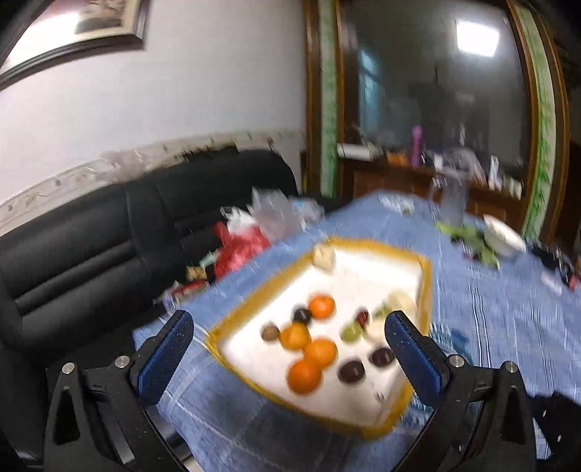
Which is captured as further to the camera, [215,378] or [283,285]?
[283,285]

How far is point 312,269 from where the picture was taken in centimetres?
36.4

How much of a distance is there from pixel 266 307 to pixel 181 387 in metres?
0.145

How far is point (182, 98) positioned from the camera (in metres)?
0.958

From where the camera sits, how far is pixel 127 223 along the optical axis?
705 mm

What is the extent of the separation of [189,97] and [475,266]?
4.588 ft

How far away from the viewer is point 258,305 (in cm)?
26.1

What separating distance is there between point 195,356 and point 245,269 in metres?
0.179

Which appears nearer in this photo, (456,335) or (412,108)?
(456,335)

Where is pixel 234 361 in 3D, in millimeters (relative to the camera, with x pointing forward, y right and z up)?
(207, -59, -131)

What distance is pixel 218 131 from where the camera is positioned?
1205mm

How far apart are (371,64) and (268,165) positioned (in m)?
1.044

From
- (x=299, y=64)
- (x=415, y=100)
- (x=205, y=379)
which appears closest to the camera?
(x=205, y=379)

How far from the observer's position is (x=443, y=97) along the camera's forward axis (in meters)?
0.935

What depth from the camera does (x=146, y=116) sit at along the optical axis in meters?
0.839

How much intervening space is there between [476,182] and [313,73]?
1270 millimetres

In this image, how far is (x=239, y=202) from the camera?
1.123 metres

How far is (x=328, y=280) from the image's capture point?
34.5cm

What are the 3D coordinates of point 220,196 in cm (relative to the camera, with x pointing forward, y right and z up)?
(104.4, -33.7, 19.3)

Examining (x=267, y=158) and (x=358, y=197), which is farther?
(x=358, y=197)

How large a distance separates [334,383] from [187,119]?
1.296 meters

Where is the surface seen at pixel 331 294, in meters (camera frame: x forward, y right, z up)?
(0.314, 0.059, -0.083)

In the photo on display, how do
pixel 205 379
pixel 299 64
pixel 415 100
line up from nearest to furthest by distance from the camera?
1. pixel 205 379
2. pixel 415 100
3. pixel 299 64
